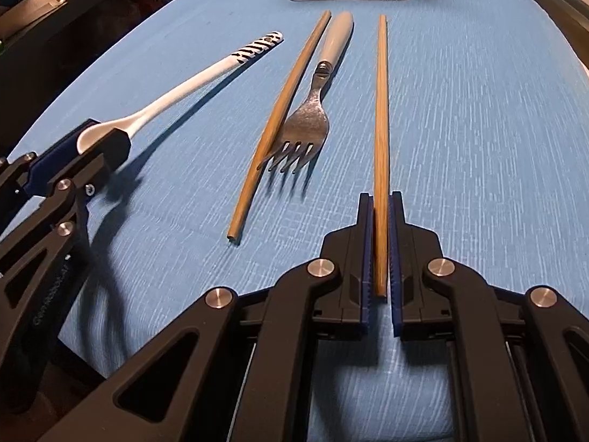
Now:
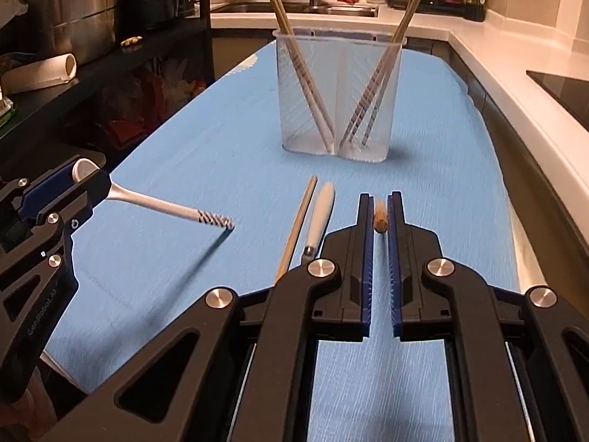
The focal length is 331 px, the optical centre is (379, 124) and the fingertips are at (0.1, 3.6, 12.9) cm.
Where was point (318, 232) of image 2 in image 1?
[335, 51]
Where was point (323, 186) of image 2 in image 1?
[339, 17]
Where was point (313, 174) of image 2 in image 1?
[326, 10]
